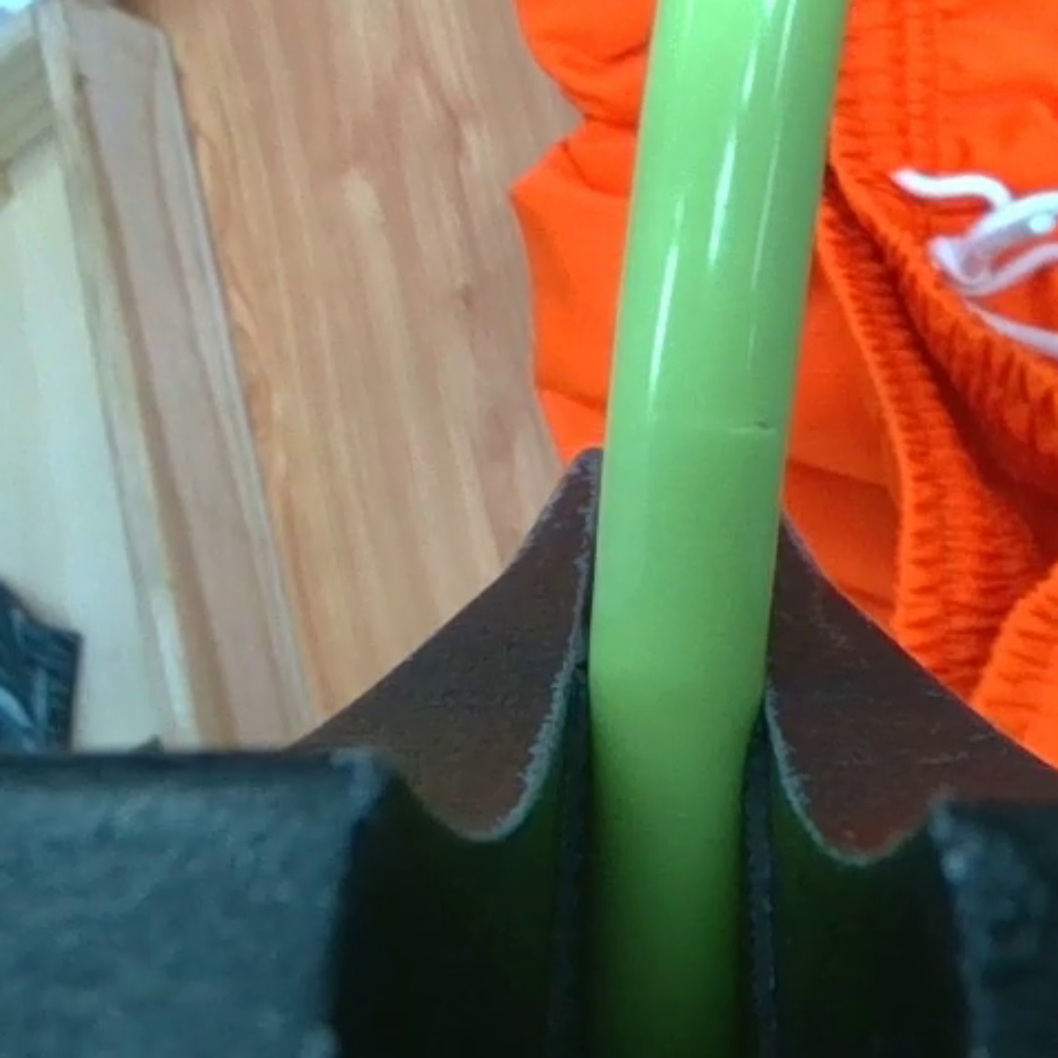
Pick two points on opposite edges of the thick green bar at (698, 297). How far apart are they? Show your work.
True size: about 1.1 cm
Edges: (624, 288), (800, 310)
Apparent size = sqrt((800 - 624)^2 + (310 - 288)^2) = 177 px
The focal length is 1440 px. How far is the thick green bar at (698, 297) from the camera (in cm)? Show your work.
Distance from the camera = focal length * true size / apparent size = 1440 * 1.1 / 177 = 8.9 cm
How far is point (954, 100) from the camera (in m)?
0.372
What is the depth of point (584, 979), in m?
0.092
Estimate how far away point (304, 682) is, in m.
0.492
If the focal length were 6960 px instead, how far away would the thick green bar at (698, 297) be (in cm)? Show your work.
Distance from the camera = focal length * true size / apparent size = 6960 * 1.1 / 177 = 43.3 cm
